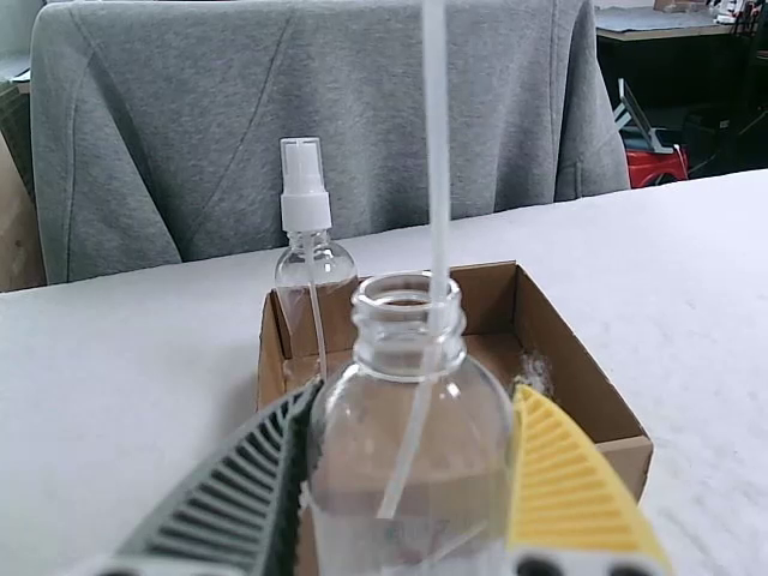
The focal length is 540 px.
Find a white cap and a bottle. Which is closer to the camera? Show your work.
White cap: pixel (305, 203), depth ~ 26.1 cm
Bottle: pixel (447, 527), depth ~ 10.2 cm
Comparison: 10.2 < 26.1
Closer: bottle
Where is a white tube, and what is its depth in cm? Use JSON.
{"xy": [305, 234], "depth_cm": 26.9}
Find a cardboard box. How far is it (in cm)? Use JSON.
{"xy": [513, 321], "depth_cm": 38.4}
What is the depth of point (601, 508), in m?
0.083
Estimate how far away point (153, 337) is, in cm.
40.6
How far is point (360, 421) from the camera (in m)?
0.099
